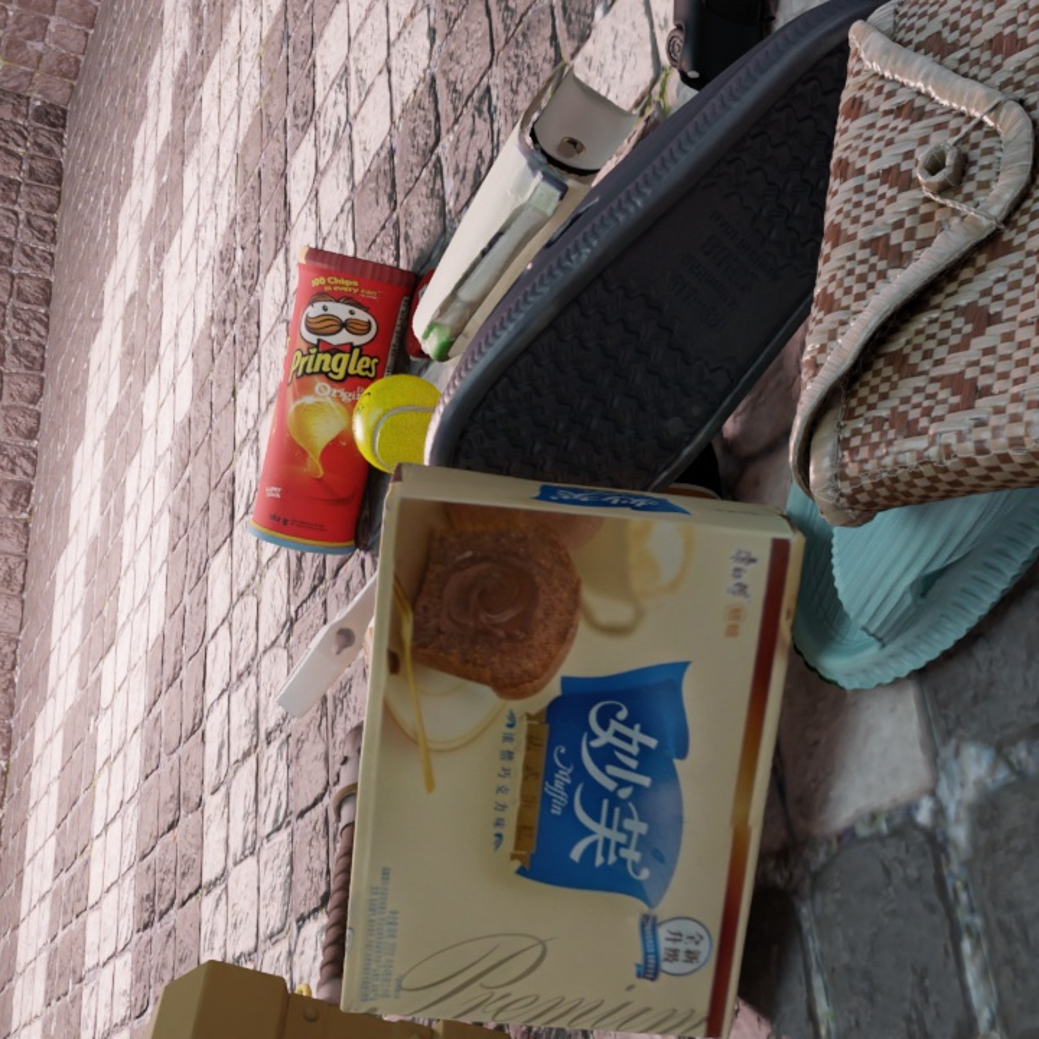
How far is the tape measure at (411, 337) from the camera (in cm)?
91.7
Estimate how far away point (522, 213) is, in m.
0.653
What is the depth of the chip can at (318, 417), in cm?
97.8
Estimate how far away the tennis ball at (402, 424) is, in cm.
87.0
